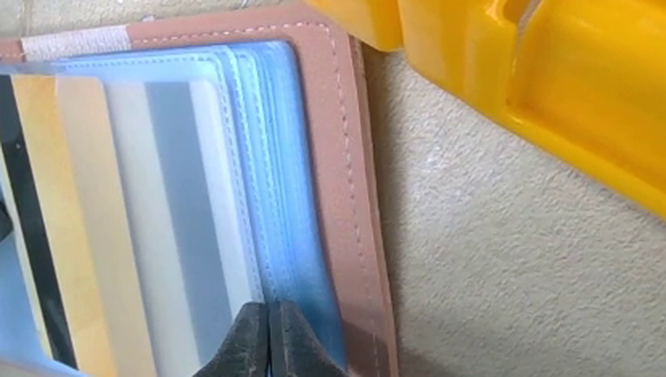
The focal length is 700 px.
> What's the depth of the orange three-compartment tray at (x=629, y=7) in this frame in m? Roughly is fine.
0.07
> Need the closer of point (x=594, y=306) and point (x=158, y=223) to the camera.
point (x=594, y=306)
> What's the range from the camera to point (x=142, y=239) in m? Roughly is fine.
0.16
> In terms of distance from the camera, does point (x=187, y=363) exceed point (x=563, y=31)?
Yep.
> I want to know how far point (x=343, y=5) is from the camera. I need it in m. Roughly is fine.
0.09
> how far is it the orange three-compartment tray at (x=629, y=7) to point (x=343, y=5)
I need it in m. Roughly is fine.
0.03
